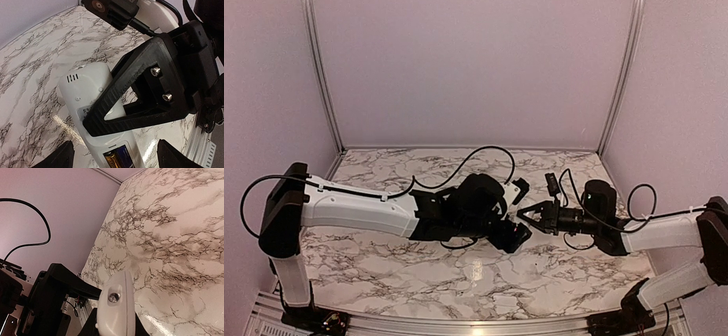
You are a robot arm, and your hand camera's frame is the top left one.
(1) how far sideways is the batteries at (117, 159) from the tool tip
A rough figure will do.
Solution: 2mm right
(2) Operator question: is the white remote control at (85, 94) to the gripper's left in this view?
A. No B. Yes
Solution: B.
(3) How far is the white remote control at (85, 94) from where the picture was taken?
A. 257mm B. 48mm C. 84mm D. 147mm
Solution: C.
